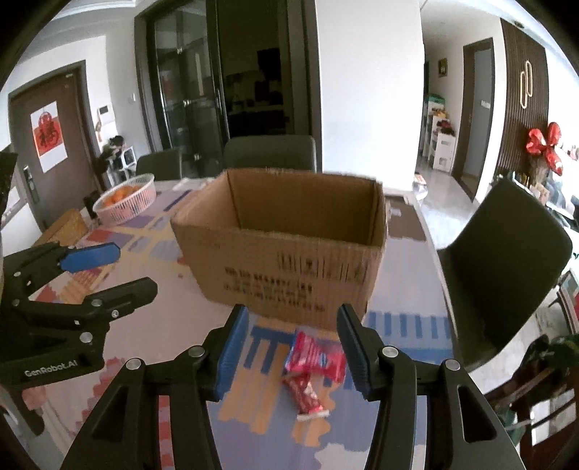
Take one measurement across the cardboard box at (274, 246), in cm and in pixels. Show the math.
Physical size ≈ 20.4 cm
Edges: (261, 314), (290, 171)
Size in pixels = √((290 - 261)² + (314 - 171)²) = 146 px
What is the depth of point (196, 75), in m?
1.209
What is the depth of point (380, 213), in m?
0.231
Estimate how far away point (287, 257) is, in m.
0.202
